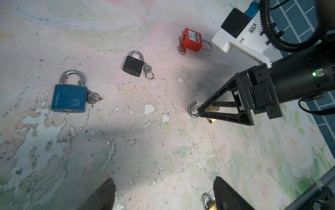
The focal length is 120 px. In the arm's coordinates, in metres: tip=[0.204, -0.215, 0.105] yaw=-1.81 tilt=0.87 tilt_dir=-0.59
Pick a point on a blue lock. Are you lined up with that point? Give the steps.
Blue lock: pixel (70, 98)
Spot straight below the gripper: (137, 171)
Offset right in the image ~ -0.102 m
Offset up in the image ~ 0.092 m
Image right, in the arm's axes = (cos(yaw), sin(yaw)) = (cos(-1.81), sin(-1.81)) = (-0.237, -0.972)
Image up, in the arm's axes = (-sin(yaw), cos(yaw)) = (0.972, -0.237)
Move = offset right * image right + offset up * image up = -0.102 * (-0.237, -0.972) + 0.092 * (0.972, -0.237) = (0.114, 0.077) m
Target = tip + move = (0.204, -0.215) + (0.114, 0.077) = (0.318, -0.138) m
Distance to move = sqrt(0.114**2 + 0.077**2) = 0.138 m
Lined up (within 0.02 m)? 0.138 >= 0.02, so no
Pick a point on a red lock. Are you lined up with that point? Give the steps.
Red lock: pixel (192, 40)
Spot straight below the gripper: (137, 171)
Offset right in the image ~ 0.108 m
Offset up in the image ~ 0.266 m
Image right, in the arm's axes = (cos(yaw), sin(yaw)) = (cos(-1.81), sin(-1.81)) = (-0.237, -0.972)
Image up, in the arm's axes = (-sin(yaw), cos(yaw)) = (0.972, -0.237)
Move = offset right * image right + offset up * image up = 0.108 * (-0.237, -0.972) + 0.266 * (0.972, -0.237) = (0.233, -0.168) m
Target = tip + move = (0.204, -0.215) + (0.233, -0.168) = (0.437, -0.383) m
Distance to move = sqrt(0.233**2 + (-0.168)**2) = 0.287 m
Lined up (within 0.02 m)? 0.287 >= 0.02, so no
